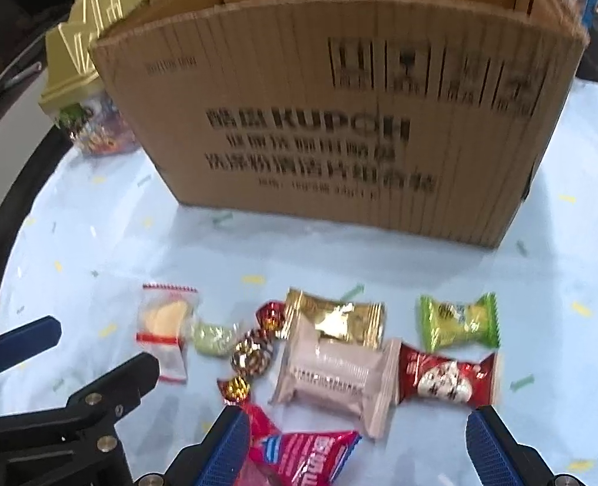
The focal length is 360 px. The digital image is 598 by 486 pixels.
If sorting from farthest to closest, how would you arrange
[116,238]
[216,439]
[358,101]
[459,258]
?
[116,238] → [459,258] → [358,101] → [216,439]

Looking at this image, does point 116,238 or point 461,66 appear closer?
point 461,66

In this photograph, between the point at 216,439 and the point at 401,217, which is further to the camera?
the point at 401,217

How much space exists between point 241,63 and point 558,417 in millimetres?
239

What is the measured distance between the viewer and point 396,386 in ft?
0.553

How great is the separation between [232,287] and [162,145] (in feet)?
0.337

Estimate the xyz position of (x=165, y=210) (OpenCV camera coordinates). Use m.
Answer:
(-0.109, -0.029, 0.282)

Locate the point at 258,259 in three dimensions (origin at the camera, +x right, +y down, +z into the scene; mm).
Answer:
(-26, 10, 236)

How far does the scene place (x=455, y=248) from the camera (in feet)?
0.691

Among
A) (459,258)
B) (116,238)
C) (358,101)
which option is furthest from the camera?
(116,238)

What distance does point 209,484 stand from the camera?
3.01 inches

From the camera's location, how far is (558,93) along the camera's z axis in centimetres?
10.4

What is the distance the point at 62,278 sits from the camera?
276 millimetres

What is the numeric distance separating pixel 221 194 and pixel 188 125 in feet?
0.210

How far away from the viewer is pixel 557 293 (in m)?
0.180

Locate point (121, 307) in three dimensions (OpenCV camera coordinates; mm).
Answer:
(-132, 41, 242)

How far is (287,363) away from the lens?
17.2cm

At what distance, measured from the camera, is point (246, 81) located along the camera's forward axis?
0.509 feet

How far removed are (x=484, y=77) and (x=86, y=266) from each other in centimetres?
30.6

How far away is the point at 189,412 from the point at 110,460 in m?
0.114

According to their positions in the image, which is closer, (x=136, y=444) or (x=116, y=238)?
(x=136, y=444)

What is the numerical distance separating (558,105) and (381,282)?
0.139 meters

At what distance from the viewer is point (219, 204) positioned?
259 millimetres
